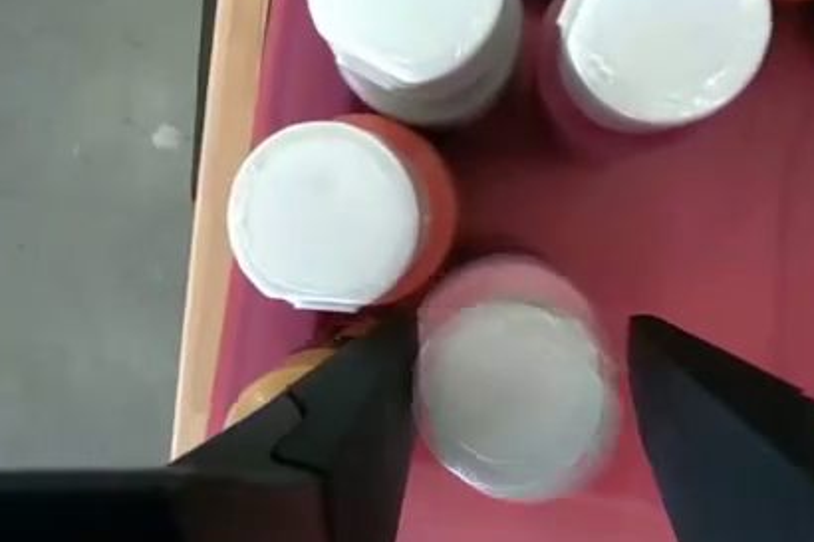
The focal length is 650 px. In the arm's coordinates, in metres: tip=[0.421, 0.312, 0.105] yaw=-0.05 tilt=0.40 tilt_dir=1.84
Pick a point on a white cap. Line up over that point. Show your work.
White cap: at (322, 209)
Going straight down, the gripper lands at: (525, 338)
Error right in the picture ≈ -0.027 m
Error up in the picture ≈ 0.021 m
Picture right, in the arm's axes = (cos(yaw), sin(yaw)) = (cos(-0.05), sin(-0.05)) = (0.999, -0.050)
Picture up, in the arm's axes = (-sin(yaw), cos(yaw)) = (0.050, 0.999)
Move = error right * picture right + error up * picture up = -0.027 * (0.999, -0.050) + 0.021 * (0.050, 0.999) = (-0.026, 0.022) m
Target = tip + move = (0.421, 0.312) + (-0.026, 0.022) = (0.395, 0.334) m
Distance to move = sqrt((-0.026)^2 + 0.022^2) = 0.034 m
Lined up to begin with (within 0.02 m)? 0.034 >= 0.02, so no
